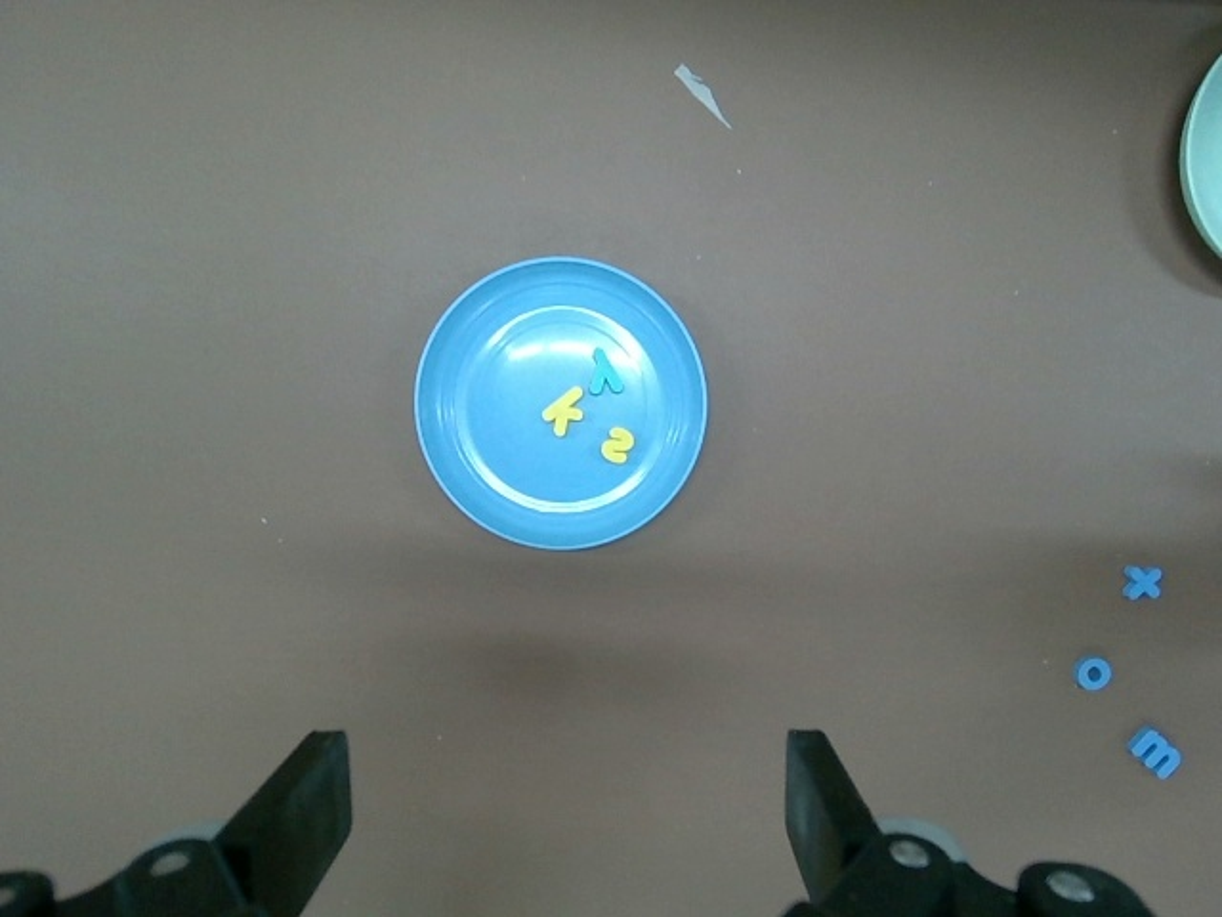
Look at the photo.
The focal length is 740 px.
**10 cm of clearance, enough for the blue plate near x=562, y=400? Reply YES or NO.**
NO.

**At what distance from the camera does the blue plate near x=562, y=400 appear?**
51.9 cm.

